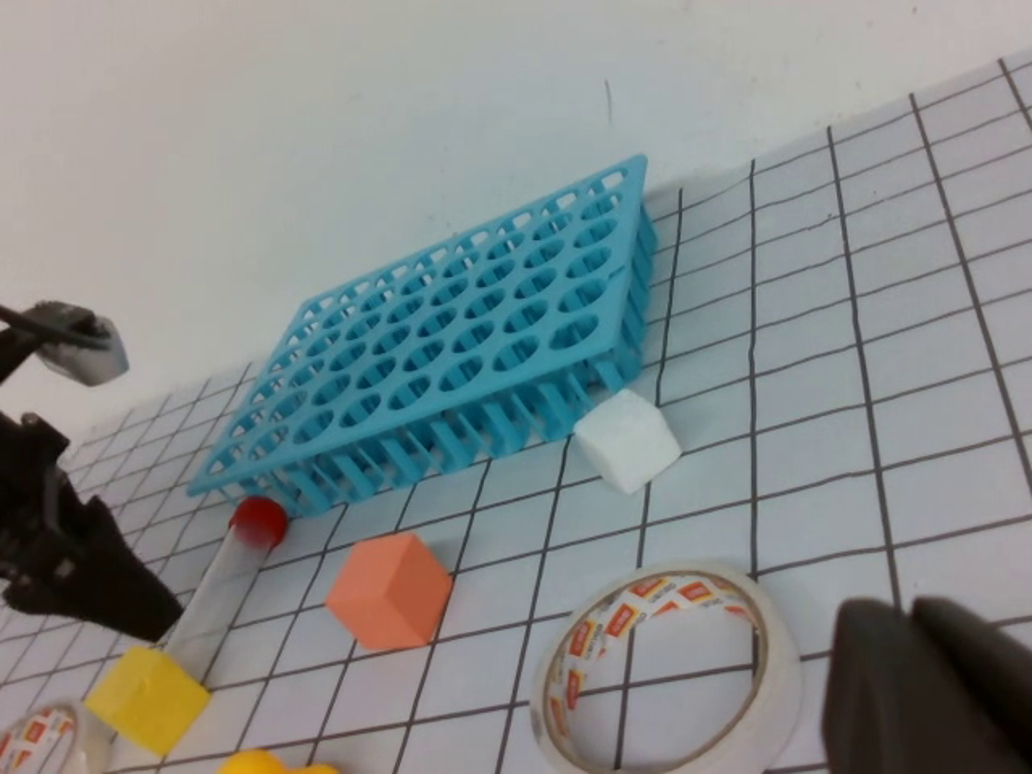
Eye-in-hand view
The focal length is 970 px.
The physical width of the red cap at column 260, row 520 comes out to 30 millimetres.
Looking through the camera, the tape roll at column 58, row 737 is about 487 millimetres away.
